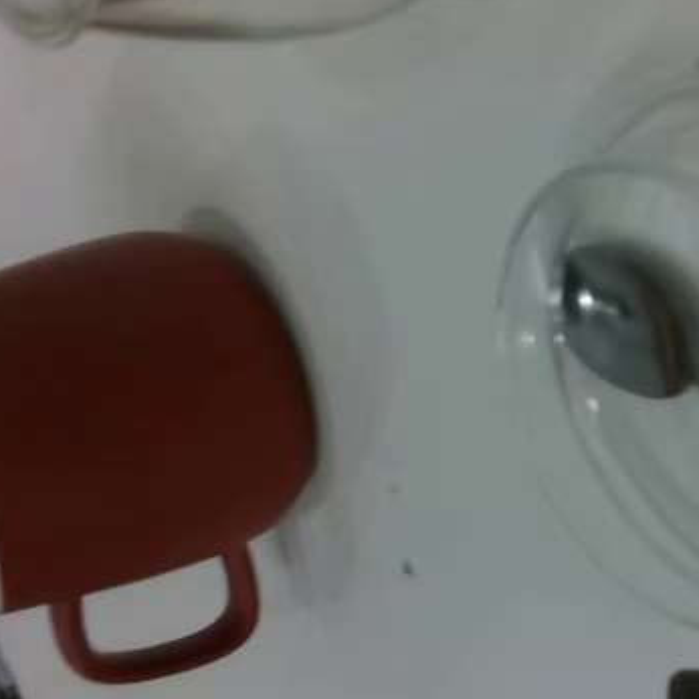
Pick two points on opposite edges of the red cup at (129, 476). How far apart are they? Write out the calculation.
Real size ≈ 12.4 cm
Edge pixels: (48, 255), (198, 663)
Size in the image = √((198 - 48)² + (663 - 255)²) = 435 px
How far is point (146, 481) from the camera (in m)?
0.303
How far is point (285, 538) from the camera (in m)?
0.384
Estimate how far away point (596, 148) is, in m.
0.211
